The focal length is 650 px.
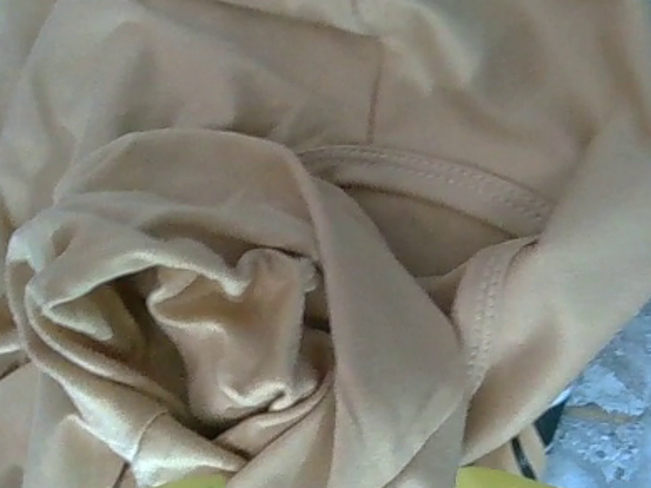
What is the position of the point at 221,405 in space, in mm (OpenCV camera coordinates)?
(-26, 40, 161)

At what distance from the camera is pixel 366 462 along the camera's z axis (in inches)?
5.88

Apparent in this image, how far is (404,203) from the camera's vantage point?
19.4 cm

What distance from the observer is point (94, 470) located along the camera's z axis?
18.6cm

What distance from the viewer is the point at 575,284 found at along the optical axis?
0.150m

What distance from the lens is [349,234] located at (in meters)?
0.164

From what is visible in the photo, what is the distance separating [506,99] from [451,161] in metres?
0.023

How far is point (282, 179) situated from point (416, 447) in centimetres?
7.7

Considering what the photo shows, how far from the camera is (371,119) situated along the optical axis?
7.56 inches

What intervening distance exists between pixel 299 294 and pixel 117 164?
7.1 centimetres

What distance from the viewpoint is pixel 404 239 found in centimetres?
19.4

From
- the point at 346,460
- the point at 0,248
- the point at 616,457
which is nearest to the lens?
the point at 346,460

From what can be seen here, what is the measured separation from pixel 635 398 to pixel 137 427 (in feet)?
0.429

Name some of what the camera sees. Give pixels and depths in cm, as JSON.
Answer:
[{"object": "t-shirt", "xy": [299, 188], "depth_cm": 17.0}]

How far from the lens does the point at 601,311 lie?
0.150m

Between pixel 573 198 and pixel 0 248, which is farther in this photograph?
pixel 0 248

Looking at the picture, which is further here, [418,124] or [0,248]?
[0,248]

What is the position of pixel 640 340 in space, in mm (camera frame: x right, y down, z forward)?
(84, 25, 171)
